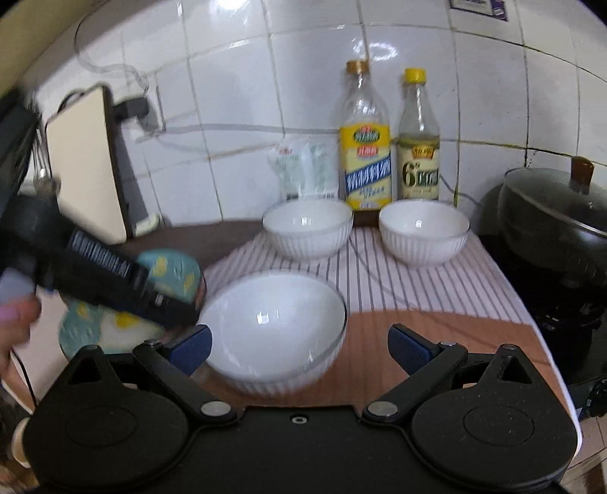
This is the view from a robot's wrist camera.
(1) How far away from the viewer does the plastic packet @ (303,171) sit? Round it.
Solution: The camera is 44 cm from the plastic packet @ (303,171).
(2) Could you estimate how far point (523,368) is from the camera? Round it.
Solution: Close to 6 cm.
(3) So how far is the counter @ (436,326) from point (135,118)? Round it.
Solution: Looks like 57 cm.
(4) Estimate the camera's range to point (135,118). Round it.
Solution: I'd say 40 cm.
(5) What's the distance from my viewpoint to the counter @ (436,326)? Round it.
Solution: It's roughly 25 cm from the lens.
(6) Estimate how far from the lens point (321,69) is. Round it.
Solution: 37 cm from the camera.
(7) If I'm looking through this camera, how far away is point (340,95)? Round it.
Solution: Its depth is about 40 cm.
(8) Work out whether point (183,193) or point (269,27) is the more distant one.
Solution: Point (183,193) lies farther out.
